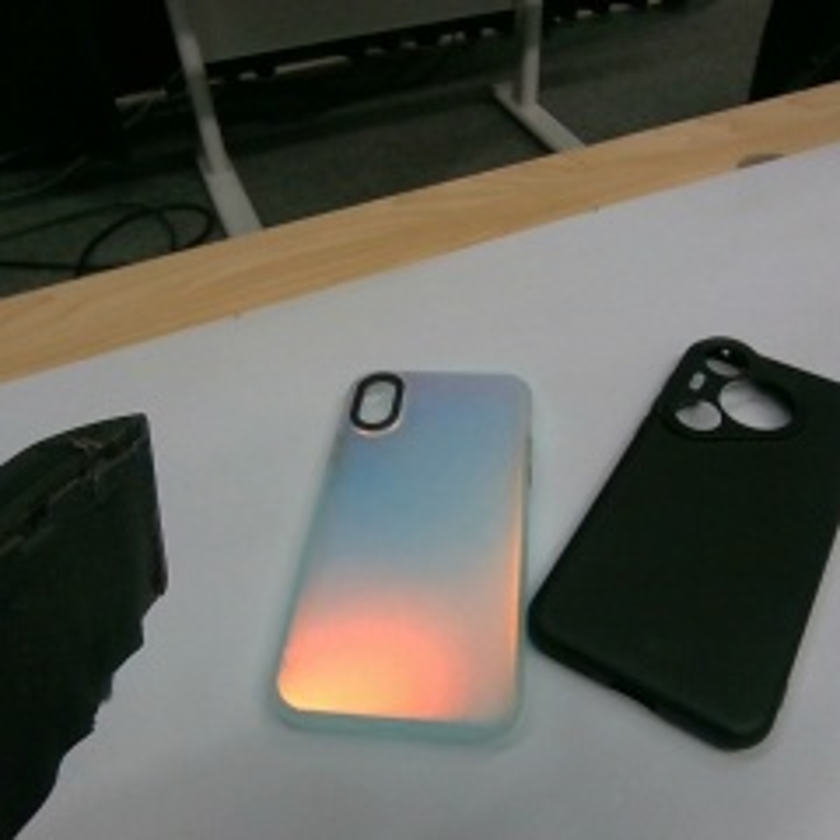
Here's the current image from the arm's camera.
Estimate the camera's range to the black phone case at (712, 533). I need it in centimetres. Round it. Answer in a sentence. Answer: It's roughly 26 centimeters from the lens.
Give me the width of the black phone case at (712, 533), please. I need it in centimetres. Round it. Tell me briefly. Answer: Around 7 centimeters, I'd say.
